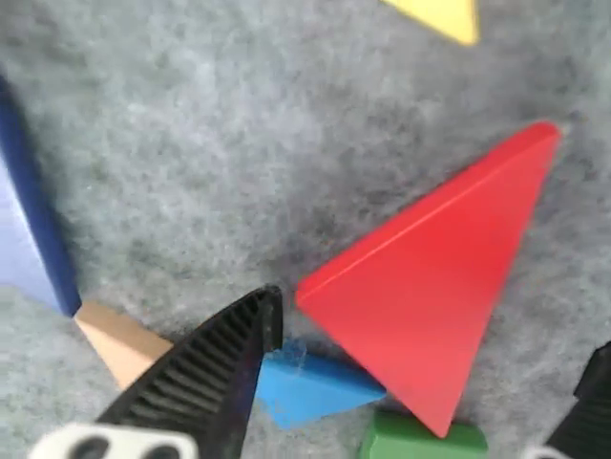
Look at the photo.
- Say the depth of the tan triangle at (119, 344). Answer in inches. Use a full sentence.
- The camera's distance to the tan triangle at (119, 344) comes out to 4.7 inches.
- Looking at this photo, would you say the surface at (82, 391) is nearer to the camera than the red triangle at (429, 287)? Return a boolean.
- false
- The blue triangle at (310, 388) closer than 3.7 inches to the lens? Return a boolean.
- false
- How do the surface at (582, 28) and the surface at (481, 345) compare, which is closer to the camera? Answer in a sentence.
- Depth-wise, of the surface at (582, 28) and the surface at (481, 345), the nearer is the surface at (582, 28).
- depth from camera for the surface at (24, 120)
Answer in inches. Use a full sentence.
- The camera's distance to the surface at (24, 120) comes out to 4.0 inches.
- The surface at (181, 105) is how far from the camera? Answer in inches. Answer in a sentence.
- The range from the camera to the surface at (181, 105) is 3.8 inches.
- What is the depth value of the surface at (136, 120)? Answer in inches. Answer in a sentence.
- The picture puts the surface at (136, 120) at a depth of 3.9 inches.
